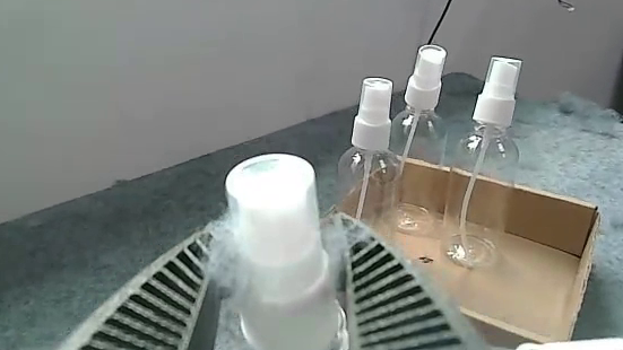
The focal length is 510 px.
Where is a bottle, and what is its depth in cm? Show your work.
Position in the image: (485, 159)
Edges: (464, 265), (506, 58)
Apparent span = √((506 − 464)² + (265 − 58)²) = 211 px
True span ≈ 14.7 cm
Distance = focal length × true span ÷ apparent span = 510 × 14.7 ÷ 211 = 35.5 cm
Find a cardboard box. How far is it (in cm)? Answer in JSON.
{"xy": [526, 298], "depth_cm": 33.3}
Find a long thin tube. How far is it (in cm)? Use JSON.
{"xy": [485, 132], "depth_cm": 32.8}
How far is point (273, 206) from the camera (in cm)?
10.1
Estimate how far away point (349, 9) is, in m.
0.578
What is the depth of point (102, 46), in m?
0.434
